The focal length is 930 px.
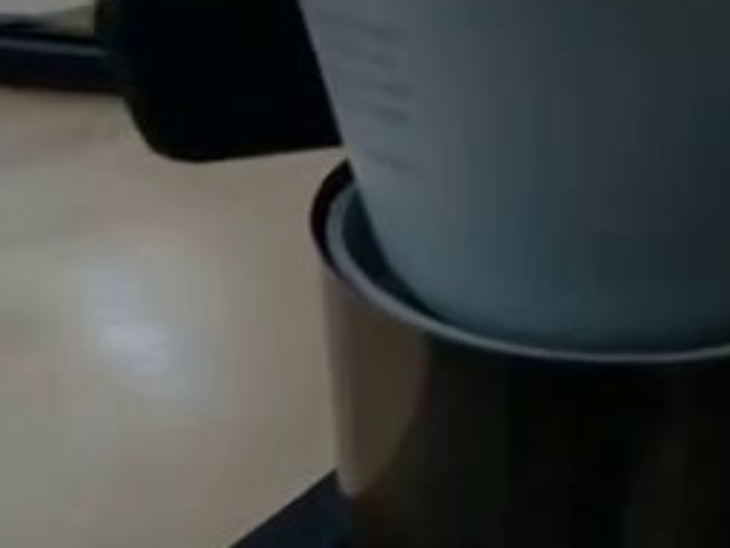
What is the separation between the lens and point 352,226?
7.0cm

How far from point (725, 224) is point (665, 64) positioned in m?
0.012

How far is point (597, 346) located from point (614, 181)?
0.012 meters

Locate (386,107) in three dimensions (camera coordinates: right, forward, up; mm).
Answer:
(1, 58, 10)

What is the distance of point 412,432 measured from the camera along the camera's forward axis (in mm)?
64

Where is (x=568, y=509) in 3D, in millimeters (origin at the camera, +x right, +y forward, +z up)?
(14, 61, -16)

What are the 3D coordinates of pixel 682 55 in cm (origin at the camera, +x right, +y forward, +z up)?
(1.7, 4.9, 1.2)

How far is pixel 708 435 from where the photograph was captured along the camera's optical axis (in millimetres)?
58

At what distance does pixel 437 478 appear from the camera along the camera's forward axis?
0.065 meters

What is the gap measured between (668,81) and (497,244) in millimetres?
15

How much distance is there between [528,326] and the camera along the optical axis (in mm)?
60

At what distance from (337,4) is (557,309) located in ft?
0.076

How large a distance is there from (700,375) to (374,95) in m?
0.027

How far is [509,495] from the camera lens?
62mm

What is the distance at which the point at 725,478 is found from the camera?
60 millimetres

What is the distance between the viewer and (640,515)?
0.061 metres

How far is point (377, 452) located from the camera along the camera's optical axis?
68 mm
